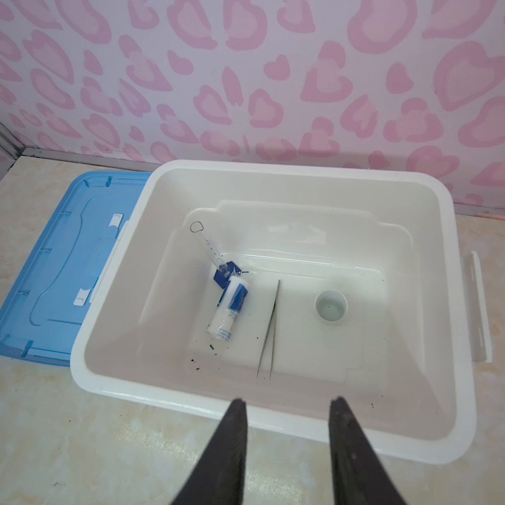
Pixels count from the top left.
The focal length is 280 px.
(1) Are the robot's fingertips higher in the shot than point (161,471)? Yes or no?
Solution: yes
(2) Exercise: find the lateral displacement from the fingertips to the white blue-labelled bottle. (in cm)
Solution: left by 7.4
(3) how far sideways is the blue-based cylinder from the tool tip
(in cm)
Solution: left by 11.0
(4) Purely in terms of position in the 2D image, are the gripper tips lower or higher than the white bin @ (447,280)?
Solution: lower
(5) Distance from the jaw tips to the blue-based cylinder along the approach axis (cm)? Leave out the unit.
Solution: 33.9
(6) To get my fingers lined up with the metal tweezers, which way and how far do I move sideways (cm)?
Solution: left by 1.2
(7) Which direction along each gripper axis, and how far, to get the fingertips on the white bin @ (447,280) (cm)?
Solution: right by 13.9, down by 3.8 and forward by 13.9
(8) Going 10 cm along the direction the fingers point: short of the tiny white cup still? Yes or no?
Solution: yes
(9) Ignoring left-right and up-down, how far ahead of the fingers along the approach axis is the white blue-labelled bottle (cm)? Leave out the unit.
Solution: 25.8
